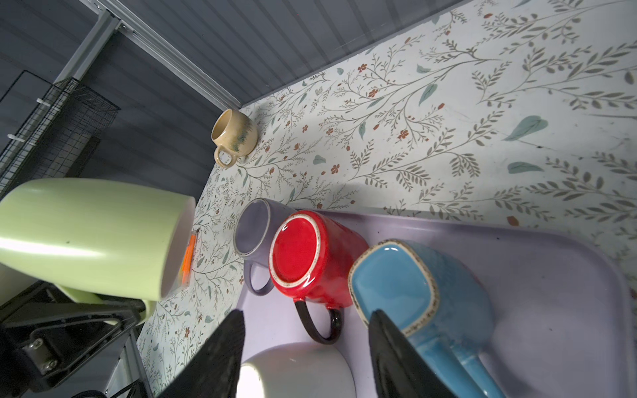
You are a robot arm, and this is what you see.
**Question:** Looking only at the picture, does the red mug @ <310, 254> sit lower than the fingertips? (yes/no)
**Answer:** No.

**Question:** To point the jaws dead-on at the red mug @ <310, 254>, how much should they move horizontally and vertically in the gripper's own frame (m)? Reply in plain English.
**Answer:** The alignment correction needed for the red mug @ <310, 254> in gripper coordinates is 0.005m right and 0.052m down.

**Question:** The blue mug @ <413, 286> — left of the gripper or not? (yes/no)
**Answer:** no

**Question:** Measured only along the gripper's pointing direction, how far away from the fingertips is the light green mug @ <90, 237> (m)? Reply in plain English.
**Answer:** Ignoring sideways offset, the light green mug @ <90, 237> is ahead of the fingertips along the gripper's pointing direction by 0.059m.

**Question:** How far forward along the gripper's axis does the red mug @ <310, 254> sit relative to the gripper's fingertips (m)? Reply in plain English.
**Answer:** The gripper's remaining advance to be level with the red mug @ <310, 254> is 0.099m.

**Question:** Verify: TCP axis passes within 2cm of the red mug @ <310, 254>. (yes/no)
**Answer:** no

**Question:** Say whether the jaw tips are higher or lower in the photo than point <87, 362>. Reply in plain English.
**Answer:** In the photo, the jaw tips appear higher than point <87, 362>.

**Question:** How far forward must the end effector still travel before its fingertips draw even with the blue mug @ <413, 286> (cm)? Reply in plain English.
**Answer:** In the pointing direction, the distance still to close between the jaws and the blue mug @ <413, 286> is 2.7cm.

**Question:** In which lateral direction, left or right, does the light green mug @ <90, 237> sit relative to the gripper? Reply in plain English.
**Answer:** To bring the tool in line with the light green mug @ <90, 237>, nudge it left.

